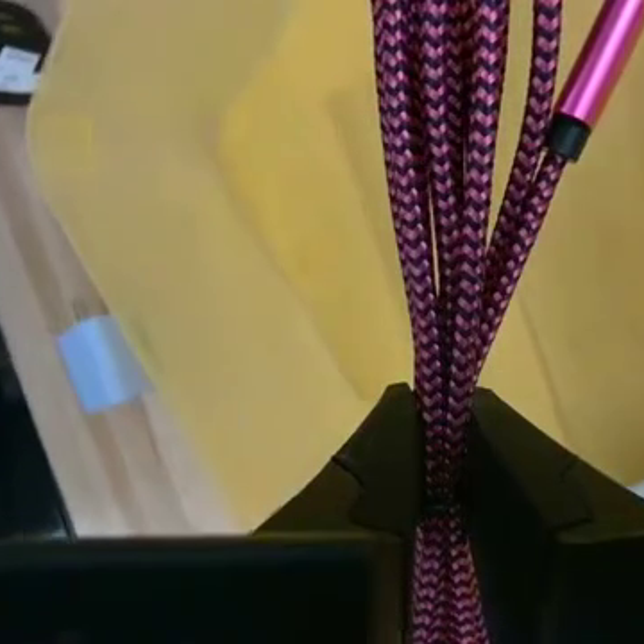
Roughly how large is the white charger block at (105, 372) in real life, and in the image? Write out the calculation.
Physical size: about 4.4 cm
Endpoints: (80, 322), (121, 404)
Size in the image = sqrt((121 - 80)^2 + (404 - 322)^2) = 92 px
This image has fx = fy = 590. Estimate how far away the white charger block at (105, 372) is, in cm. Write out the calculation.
Distance from the camera = focal length * physical size / size in the image = 590 * 4.4 / 92 = 28.2 cm
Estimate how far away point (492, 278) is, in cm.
9.0
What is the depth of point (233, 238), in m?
0.242
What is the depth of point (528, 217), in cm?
8.9
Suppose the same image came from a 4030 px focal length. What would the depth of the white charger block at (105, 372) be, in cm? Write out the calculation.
Distance from the camera = focal length * physical size / size in the image = 4030 * 4.4 / 92 = 192.7 cm
